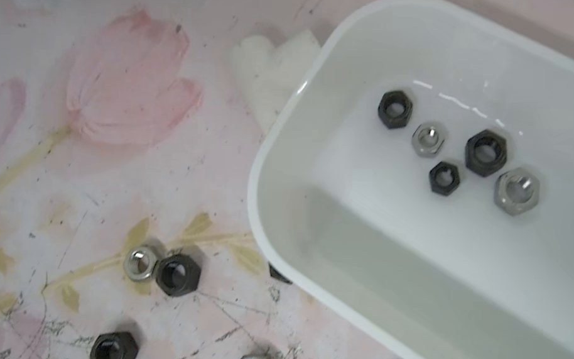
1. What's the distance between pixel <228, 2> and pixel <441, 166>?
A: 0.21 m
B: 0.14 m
A
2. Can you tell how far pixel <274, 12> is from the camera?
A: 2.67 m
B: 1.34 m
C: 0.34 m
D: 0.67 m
C
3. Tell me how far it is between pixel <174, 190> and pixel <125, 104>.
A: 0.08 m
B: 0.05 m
A
